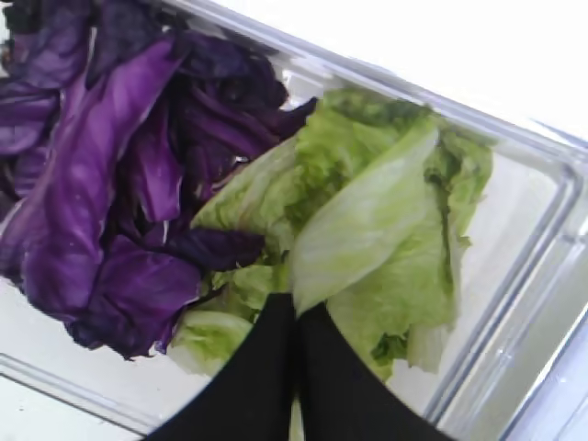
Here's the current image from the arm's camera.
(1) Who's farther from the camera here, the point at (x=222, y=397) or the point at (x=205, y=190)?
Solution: The point at (x=205, y=190).
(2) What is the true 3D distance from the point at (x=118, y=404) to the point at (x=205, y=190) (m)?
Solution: 0.120 metres.
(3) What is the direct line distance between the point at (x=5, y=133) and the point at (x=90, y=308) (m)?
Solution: 0.067 metres.
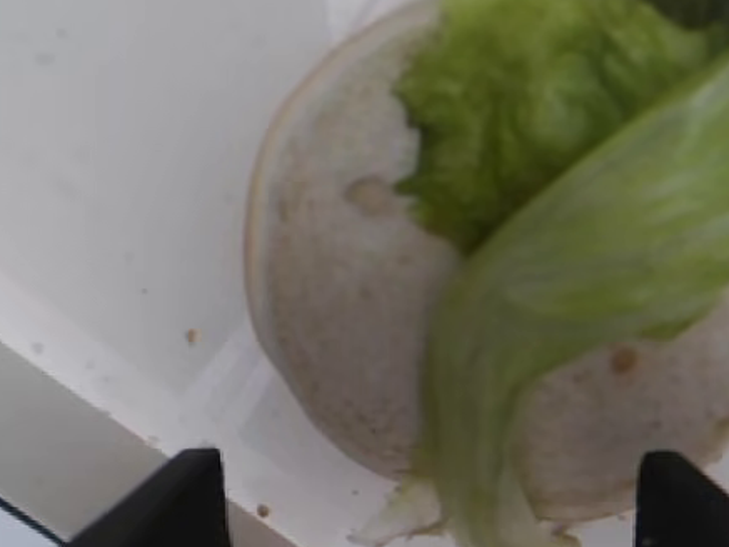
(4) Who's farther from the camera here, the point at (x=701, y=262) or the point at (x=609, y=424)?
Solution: The point at (x=609, y=424).
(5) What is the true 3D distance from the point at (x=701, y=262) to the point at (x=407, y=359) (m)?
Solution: 0.052 metres.
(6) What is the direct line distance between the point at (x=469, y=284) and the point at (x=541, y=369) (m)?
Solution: 0.018 metres.
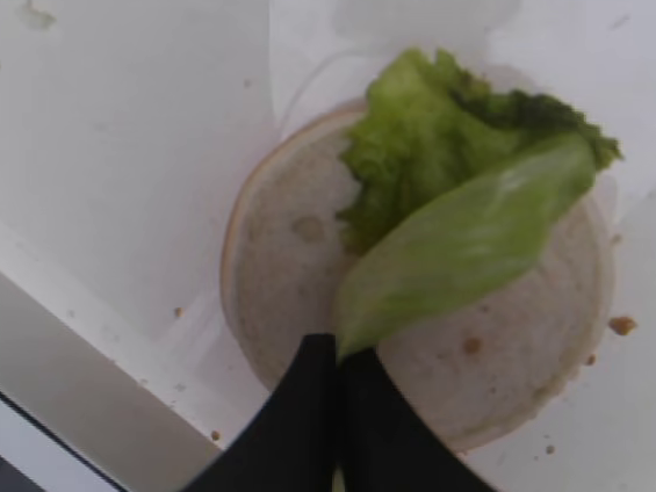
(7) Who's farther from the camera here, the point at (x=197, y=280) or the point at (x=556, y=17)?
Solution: The point at (x=197, y=280).
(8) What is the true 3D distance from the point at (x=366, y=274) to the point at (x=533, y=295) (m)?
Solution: 0.045 metres.
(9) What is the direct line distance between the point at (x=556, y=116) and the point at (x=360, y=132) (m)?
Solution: 0.042 metres.
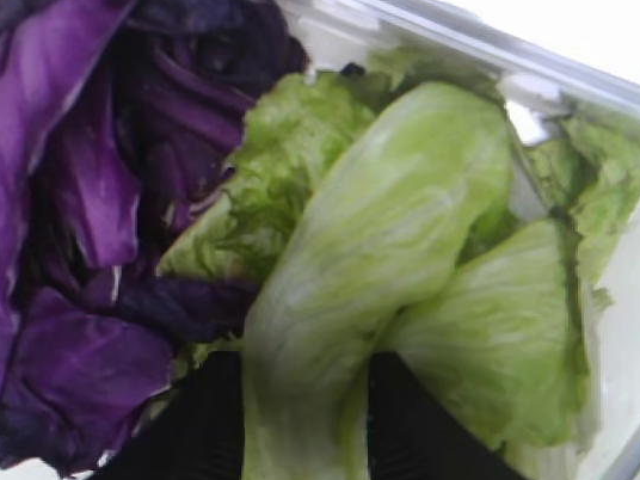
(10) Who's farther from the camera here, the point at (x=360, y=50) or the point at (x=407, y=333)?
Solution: The point at (x=360, y=50).
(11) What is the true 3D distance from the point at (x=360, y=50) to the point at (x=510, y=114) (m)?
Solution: 0.036 metres.
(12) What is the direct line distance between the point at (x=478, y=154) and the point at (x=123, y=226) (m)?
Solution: 0.076 metres.
